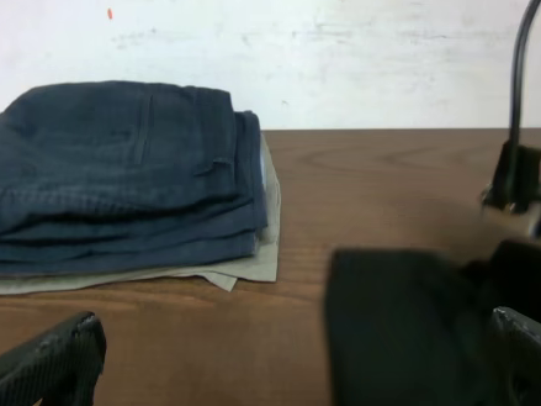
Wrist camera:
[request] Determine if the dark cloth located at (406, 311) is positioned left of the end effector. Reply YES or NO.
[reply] NO.
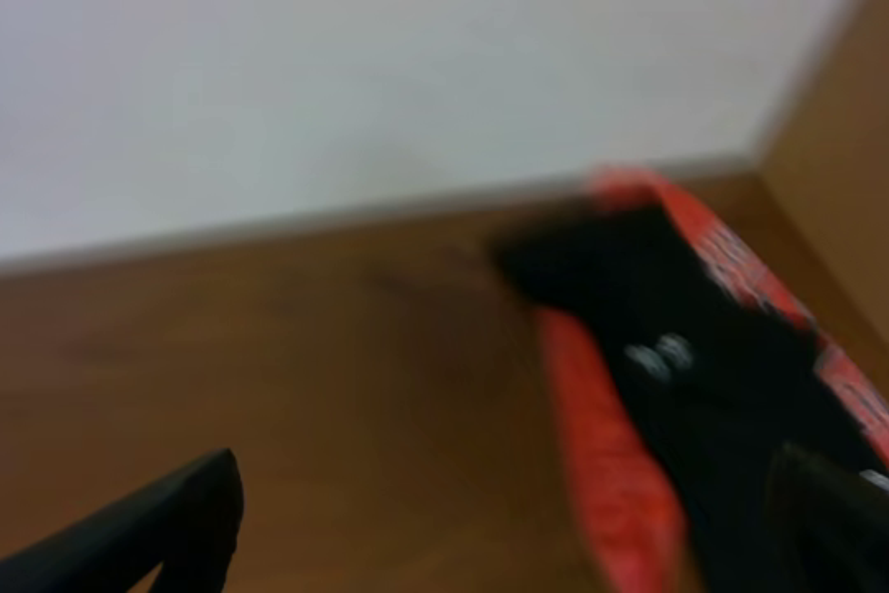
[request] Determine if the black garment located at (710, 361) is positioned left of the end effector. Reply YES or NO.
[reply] NO.
